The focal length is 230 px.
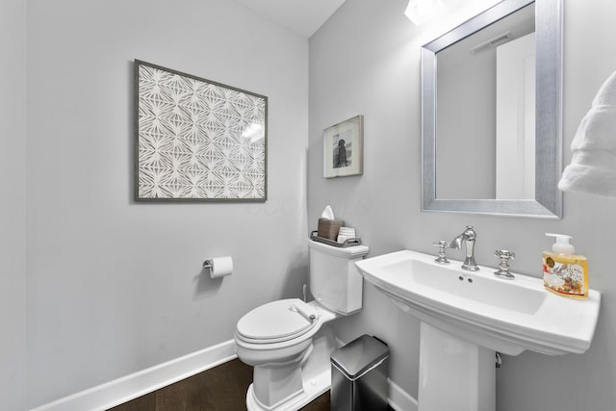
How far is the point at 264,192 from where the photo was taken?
5.69ft

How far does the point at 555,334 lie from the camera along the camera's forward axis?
46cm

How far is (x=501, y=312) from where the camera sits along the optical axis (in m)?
0.58

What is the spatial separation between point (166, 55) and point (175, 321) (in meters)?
1.62

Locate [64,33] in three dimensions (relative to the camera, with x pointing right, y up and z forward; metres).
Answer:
(-1.19, 0.84, 1.12)

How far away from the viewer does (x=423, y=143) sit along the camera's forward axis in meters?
1.10

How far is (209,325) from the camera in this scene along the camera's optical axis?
5.06ft

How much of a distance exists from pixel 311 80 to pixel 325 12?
0.45 m

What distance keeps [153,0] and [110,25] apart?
0.97 ft

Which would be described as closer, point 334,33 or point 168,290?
point 168,290

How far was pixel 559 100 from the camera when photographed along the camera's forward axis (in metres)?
0.73

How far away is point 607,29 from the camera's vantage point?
2.14ft

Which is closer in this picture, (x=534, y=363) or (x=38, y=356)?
(x=534, y=363)

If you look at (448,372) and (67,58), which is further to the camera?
(67,58)

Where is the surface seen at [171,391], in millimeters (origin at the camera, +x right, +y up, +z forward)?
(-788, -1075, 1330)

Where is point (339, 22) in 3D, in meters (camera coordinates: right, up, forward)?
(0.22, 1.28, 1.61)

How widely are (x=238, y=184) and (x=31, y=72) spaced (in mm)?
1069

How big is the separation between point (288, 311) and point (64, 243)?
1.20m

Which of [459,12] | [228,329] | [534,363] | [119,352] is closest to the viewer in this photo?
[534,363]

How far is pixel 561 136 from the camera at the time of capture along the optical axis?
0.73 m

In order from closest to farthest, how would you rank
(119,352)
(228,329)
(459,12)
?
(459,12) < (119,352) < (228,329)

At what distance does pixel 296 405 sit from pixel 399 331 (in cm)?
67

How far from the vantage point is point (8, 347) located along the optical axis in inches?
35.1
